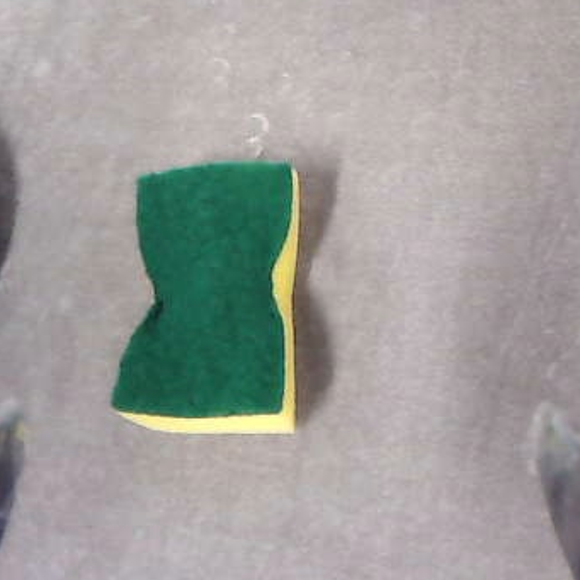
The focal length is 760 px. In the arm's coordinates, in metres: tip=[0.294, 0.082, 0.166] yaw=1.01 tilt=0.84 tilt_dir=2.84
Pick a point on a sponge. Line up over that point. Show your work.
Sponge: at (210, 356)
Where the gripper would land: (395, 534)
Offset right in the picture ≈ -0.059 m
Offset up in the picture ≈ 0.058 m
Picture right, in the arm's axes = (cos(yaw), sin(yaw)) = (cos(1.01), sin(1.01)) = (0.532, 0.847)
Picture up, in the arm's axes = (-sin(yaw), cos(yaw)) = (-0.847, 0.532)
Move = offset right × picture right + offset up × picture up = -0.059 × (0.532, 0.847) + 0.058 × (-0.847, 0.532) = (-0.081, -0.019) m
New position = tip + move = (0.294, 0.082) + (-0.081, -0.019) = (0.213, 0.063) m
Distance to move = √((-0.081)² + (-0.019)²) = 0.083 m
Lined up to begin with (within 0.02 m)? 0.083 ≥ 0.02, so no
